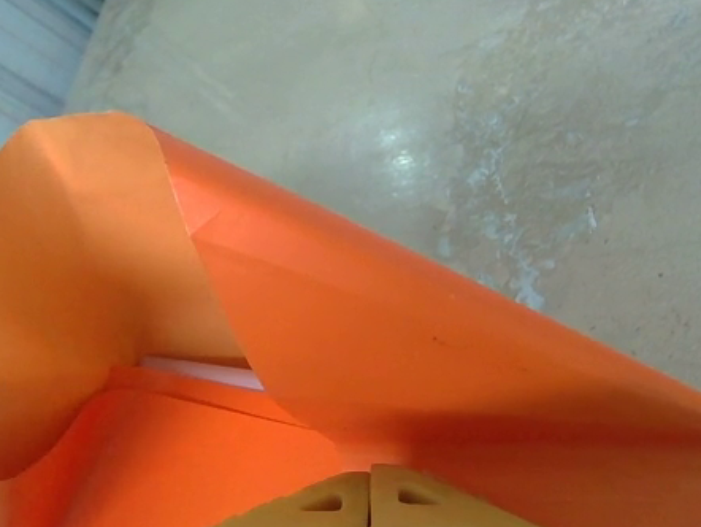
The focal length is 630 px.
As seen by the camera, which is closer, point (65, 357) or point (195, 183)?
point (195, 183)

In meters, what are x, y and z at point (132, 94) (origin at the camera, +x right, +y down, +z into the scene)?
(-0.202, -0.157, 0.587)

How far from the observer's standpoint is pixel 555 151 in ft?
0.935

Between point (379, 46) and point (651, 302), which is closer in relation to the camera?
point (651, 302)

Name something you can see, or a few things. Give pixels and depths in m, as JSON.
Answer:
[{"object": "paper", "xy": [470, 375], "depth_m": 0.077}]

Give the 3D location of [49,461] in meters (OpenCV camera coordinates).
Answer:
(-0.058, 0.038, 0.121)

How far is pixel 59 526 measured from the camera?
12.5cm

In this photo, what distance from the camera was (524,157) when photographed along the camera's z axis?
0.294 m

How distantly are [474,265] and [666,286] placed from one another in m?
0.084

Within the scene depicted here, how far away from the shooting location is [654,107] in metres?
0.264

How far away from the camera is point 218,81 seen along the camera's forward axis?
49.9 centimetres

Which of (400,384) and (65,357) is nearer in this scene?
(400,384)

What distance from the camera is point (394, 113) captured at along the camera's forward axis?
0.361 meters

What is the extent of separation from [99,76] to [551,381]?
0.676 meters

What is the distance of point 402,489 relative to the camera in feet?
0.273

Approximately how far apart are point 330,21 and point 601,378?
406 mm

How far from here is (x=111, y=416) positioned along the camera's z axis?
4.92 inches

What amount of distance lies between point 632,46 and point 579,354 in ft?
0.837
